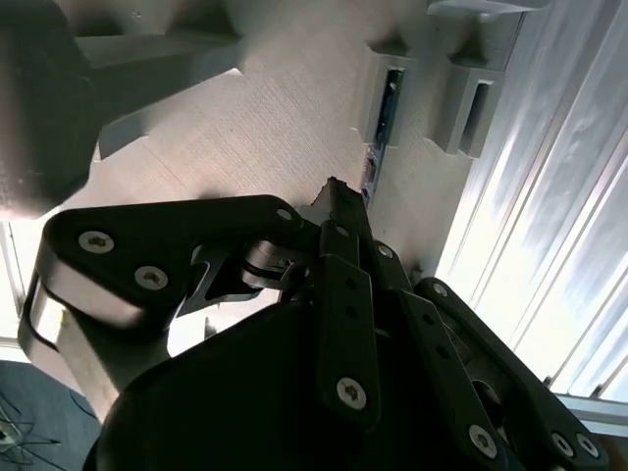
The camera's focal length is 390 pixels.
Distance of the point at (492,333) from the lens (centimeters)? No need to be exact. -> 11 cm
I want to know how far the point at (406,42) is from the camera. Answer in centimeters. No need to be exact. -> 17 cm
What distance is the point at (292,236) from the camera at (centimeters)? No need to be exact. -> 12 cm
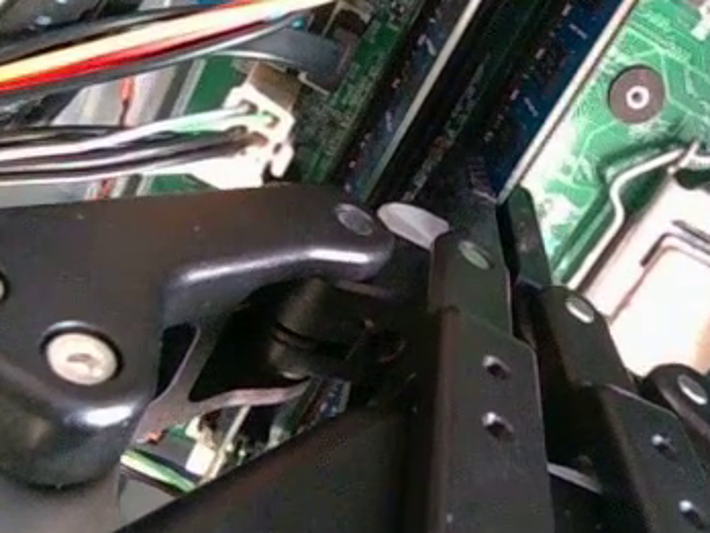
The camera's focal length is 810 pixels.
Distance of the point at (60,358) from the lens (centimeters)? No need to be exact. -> 7 cm
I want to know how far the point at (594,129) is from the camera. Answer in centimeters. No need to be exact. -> 17 cm
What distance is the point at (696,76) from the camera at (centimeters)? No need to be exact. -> 16 cm
